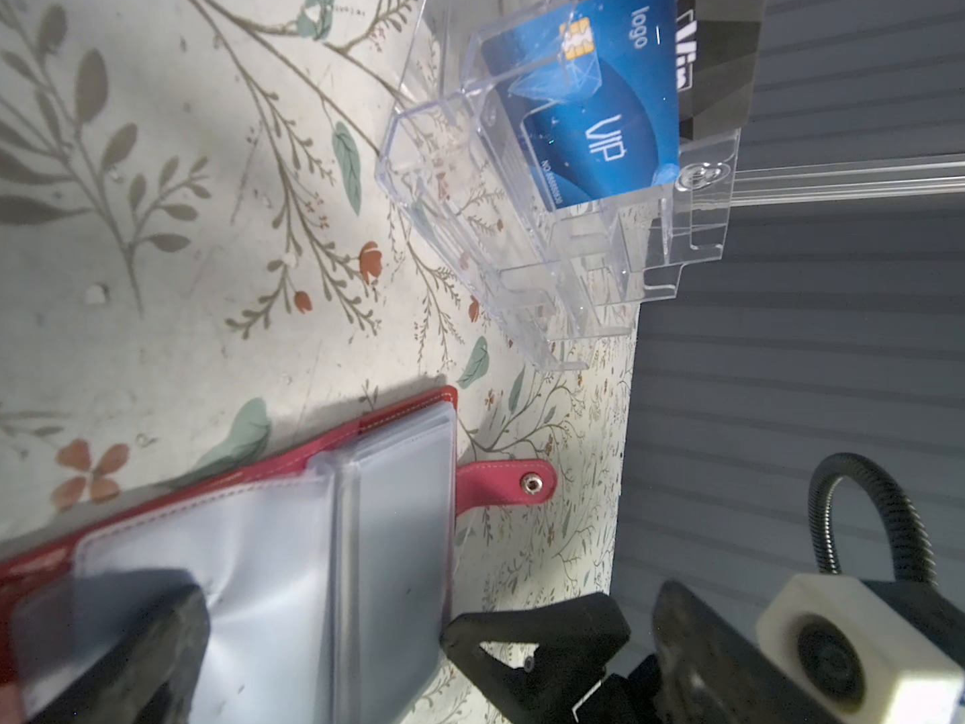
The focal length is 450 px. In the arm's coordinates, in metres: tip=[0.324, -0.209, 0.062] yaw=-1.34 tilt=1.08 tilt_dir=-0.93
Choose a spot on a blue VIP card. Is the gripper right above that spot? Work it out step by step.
Blue VIP card: pixel (590, 107)
Going straight down, the gripper lands at: (290, 551)
Offset right in the picture ≈ 0.092 m
Offset up in the picture ≈ 0.120 m
Picture right, in the arm's axes = (cos(yaw), sin(yaw)) = (cos(-1.34), sin(-1.34)) = (0.229, -0.973)
Picture up, in the arm's axes = (-sin(yaw), cos(yaw)) = (0.973, 0.229)
Move = offset right · picture right + offset up · picture up = 0.092 · (0.229, -0.973) + 0.120 · (0.973, 0.229) = (0.138, -0.062) m
New position = tip + move = (0.324, -0.209) + (0.138, -0.062) = (0.462, -0.271) m
Length of the move = √(0.138² + (-0.062)²) = 0.151 m
Lined up (within 0.02 m)? 0.151 ≥ 0.02, so no
